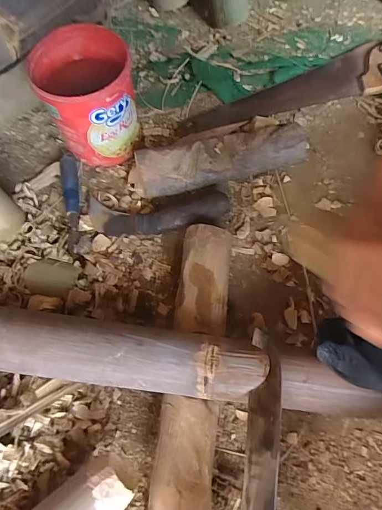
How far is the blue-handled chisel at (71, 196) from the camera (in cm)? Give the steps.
Opposite edges: (69, 152), (73, 253)
Physical span ≈ 15.8 cm
Apparent span = √((73 − 69)² + (253 − 152)²) = 101 px
Focal length ≈ 360 px
Distance from the camera = focal length × physical span / apparent span = 360 × 15.8 / 101 = 56.3 cm
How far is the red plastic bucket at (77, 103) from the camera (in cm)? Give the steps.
Opposite edges: (86, 23), (86, 164)
Physical span ≈ 22.3 cm
Apparent span = 164 − 23 = 141 px
Distance from the camera = focal length × physical span / apparent span = 360 × 22.3 / 141 = 56.9 cm
